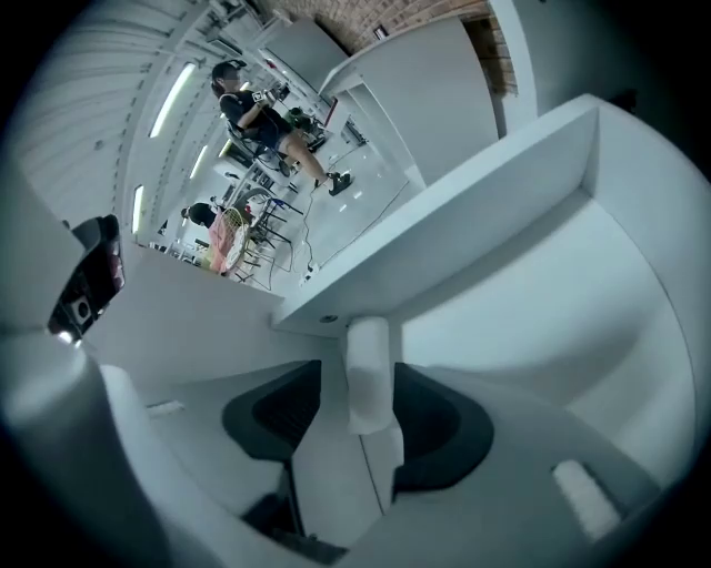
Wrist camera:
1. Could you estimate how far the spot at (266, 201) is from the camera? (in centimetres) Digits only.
153.9
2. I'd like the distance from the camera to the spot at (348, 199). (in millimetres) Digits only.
1345
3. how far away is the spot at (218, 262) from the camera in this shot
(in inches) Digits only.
87.2
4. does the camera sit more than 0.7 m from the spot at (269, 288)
yes
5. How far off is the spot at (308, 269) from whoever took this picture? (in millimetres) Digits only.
1284
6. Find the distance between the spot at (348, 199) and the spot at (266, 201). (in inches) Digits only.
36.0
